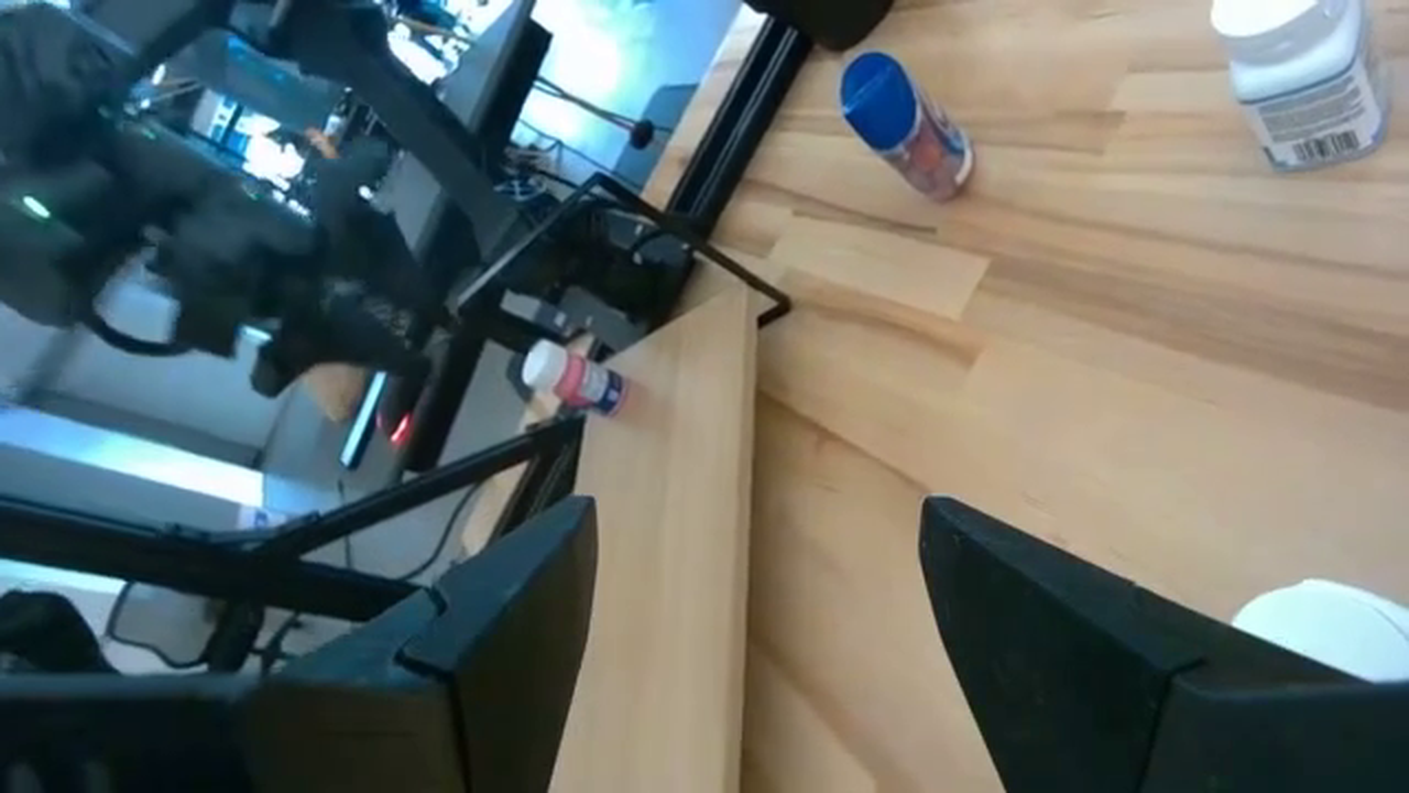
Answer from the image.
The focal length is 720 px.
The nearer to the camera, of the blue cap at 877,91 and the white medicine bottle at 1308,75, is the white medicine bottle.
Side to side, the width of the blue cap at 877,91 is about 4.3 cm.
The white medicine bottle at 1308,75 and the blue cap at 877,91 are 19.6 cm apart.
